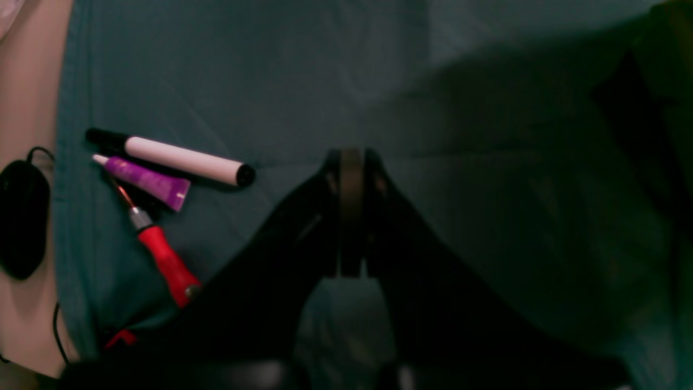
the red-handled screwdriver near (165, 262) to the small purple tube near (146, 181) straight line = 64 mm
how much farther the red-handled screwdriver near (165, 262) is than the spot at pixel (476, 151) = 36 mm
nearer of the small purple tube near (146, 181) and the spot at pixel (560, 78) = the spot at pixel (560, 78)
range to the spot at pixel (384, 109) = 198 mm
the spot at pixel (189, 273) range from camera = 224 mm
